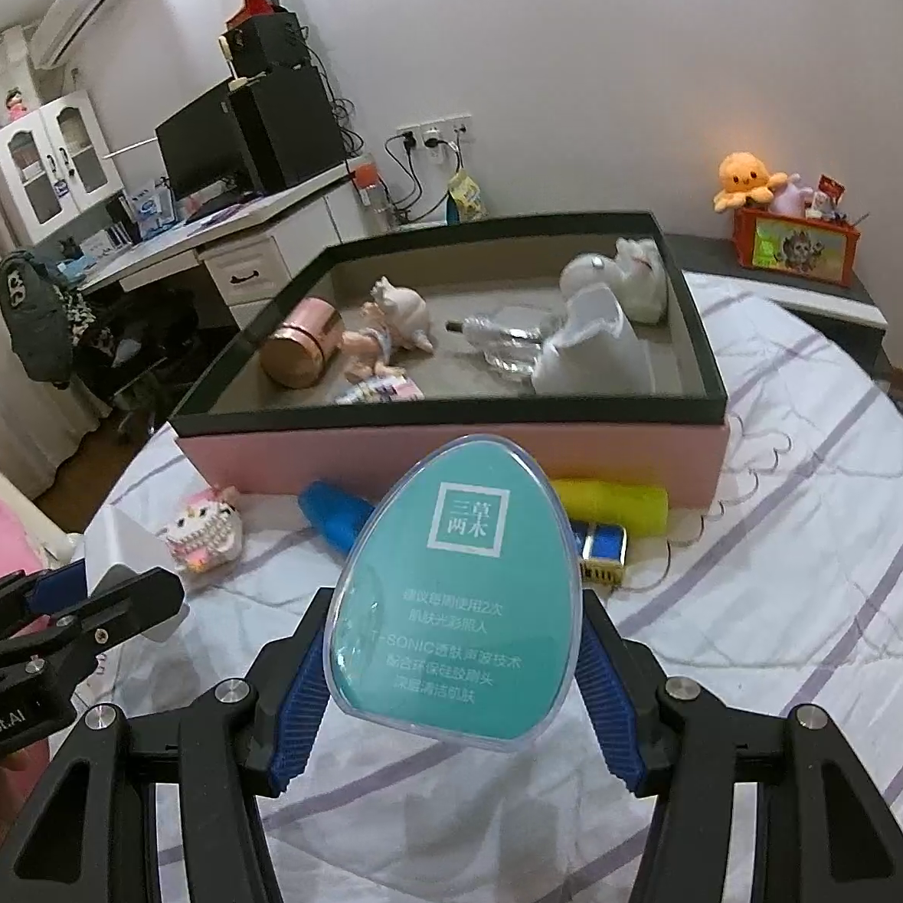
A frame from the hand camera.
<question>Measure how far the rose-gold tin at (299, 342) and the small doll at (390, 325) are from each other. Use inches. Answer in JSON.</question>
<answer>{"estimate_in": 2.4}</answer>
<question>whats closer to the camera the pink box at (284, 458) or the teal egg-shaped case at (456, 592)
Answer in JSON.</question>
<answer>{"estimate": "teal egg-shaped case"}</answer>
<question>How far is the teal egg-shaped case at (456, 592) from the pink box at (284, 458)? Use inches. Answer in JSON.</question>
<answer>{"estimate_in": 6.3}</answer>
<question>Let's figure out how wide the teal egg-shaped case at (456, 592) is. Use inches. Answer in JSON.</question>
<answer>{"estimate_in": 2.0}</answer>
